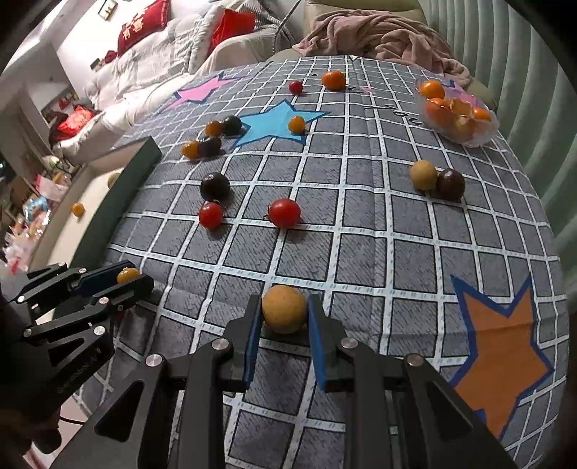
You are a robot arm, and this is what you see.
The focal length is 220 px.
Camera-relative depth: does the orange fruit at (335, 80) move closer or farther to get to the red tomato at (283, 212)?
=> Closer.
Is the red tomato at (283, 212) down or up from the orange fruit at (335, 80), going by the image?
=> Down.
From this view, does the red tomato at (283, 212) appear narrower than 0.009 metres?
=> No.
